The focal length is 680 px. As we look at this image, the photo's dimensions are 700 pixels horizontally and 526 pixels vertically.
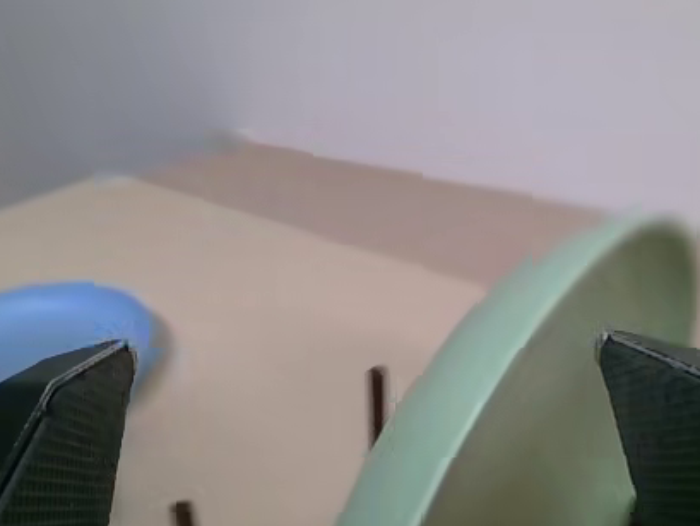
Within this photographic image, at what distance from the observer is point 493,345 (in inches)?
4.37

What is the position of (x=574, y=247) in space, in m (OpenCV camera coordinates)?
(0.040, -0.003, 0.125)

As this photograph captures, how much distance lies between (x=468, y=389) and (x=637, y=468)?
1.03 inches

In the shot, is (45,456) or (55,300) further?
(55,300)

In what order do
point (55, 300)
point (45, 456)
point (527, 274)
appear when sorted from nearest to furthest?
1. point (45, 456)
2. point (527, 274)
3. point (55, 300)

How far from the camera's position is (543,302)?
0.115m

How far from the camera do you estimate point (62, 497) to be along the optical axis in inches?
2.76

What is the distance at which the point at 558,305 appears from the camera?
11.6 centimetres

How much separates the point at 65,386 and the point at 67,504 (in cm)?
1.3

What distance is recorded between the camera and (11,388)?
0.070 meters

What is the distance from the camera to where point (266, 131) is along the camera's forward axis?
2.969 ft

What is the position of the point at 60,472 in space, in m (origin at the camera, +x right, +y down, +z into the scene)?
(-0.032, 0.023, 0.070)

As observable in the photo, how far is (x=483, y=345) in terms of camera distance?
112 mm

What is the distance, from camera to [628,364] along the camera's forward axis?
95 millimetres

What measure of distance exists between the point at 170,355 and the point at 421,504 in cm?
39.6

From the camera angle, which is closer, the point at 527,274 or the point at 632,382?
the point at 632,382

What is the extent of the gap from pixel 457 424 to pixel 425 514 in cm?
1.6

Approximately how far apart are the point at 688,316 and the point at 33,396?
0.173m

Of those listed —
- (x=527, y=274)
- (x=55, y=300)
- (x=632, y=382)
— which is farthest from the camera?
(x=55, y=300)

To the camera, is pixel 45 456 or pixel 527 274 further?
pixel 527 274

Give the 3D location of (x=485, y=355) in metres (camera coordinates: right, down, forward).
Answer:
(0.022, 0.015, 0.110)

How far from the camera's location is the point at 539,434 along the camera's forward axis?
0.142 meters
